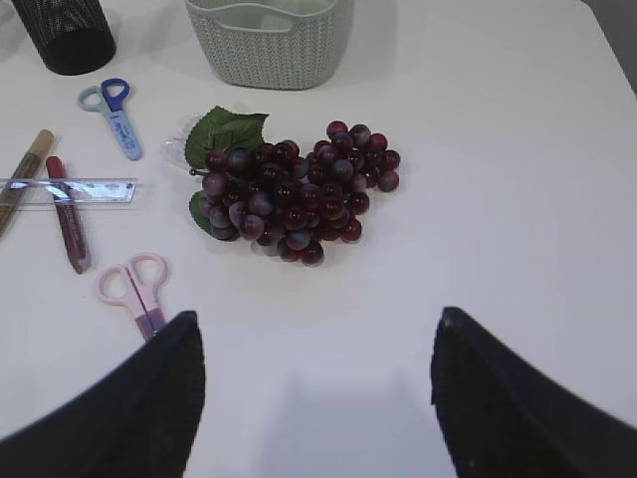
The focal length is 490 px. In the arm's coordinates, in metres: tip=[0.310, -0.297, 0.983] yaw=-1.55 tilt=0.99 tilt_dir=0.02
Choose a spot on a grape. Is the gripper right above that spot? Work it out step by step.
Grape: at (294, 190)
Where the gripper would land: (309, 447)
Error right in the picture ≈ -0.010 m
Error up in the picture ≈ 0.162 m
Picture right, in the arm's axes = (cos(yaw), sin(yaw)) = (cos(-1.55), sin(-1.55)) = (0.021, -1.000)
Picture up, in the arm's axes = (-sin(yaw), cos(yaw)) = (1.000, 0.021)
Move = error right × picture right + error up × picture up = -0.010 × (0.021, -1.000) + 0.162 × (1.000, 0.021) = (0.162, 0.013) m
Goal = tip + move = (0.310, -0.297) + (0.162, 0.013) = (0.472, -0.284) m
Length of the move = √(0.162² + 0.013²) = 0.163 m
Lined up (within 0.02 m)? 0.163 ≥ 0.02, so no
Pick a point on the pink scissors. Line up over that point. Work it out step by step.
Pink scissors: at (134, 289)
Where the gripper would land: (309, 447)
Error right in the picture ≈ -0.131 m
Error up in the picture ≈ 0.113 m
Picture right, in the arm's axes = (cos(yaw), sin(yaw)) = (cos(-1.55), sin(-1.55)) = (0.021, -1.000)
Picture up, in the arm's axes = (-sin(yaw), cos(yaw)) = (1.000, 0.021)
Move = error right × picture right + error up × picture up = -0.131 × (0.021, -1.000) + 0.113 × (1.000, 0.021) = (0.110, 0.133) m
Goal = tip + move = (0.310, -0.297) + (0.110, 0.133) = (0.420, -0.164) m
Length of the move = √(0.110² + 0.133²) = 0.173 m
Lined up to begin with (within 0.02 m)? 0.173 ≥ 0.02, so no
